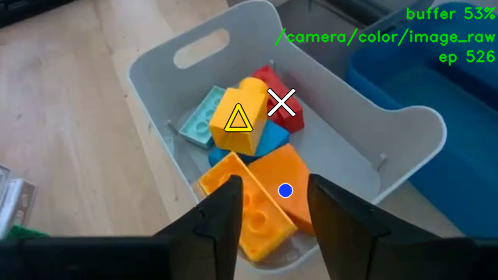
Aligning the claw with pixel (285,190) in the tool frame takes 14 millimetres right and 38 millimetres down.
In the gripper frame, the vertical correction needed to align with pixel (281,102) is 11 millimetres up.
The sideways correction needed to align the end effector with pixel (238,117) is 19 millimetres left.
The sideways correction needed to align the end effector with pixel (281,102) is 16 millimetres right.
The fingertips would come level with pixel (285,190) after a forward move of 57 millimetres.
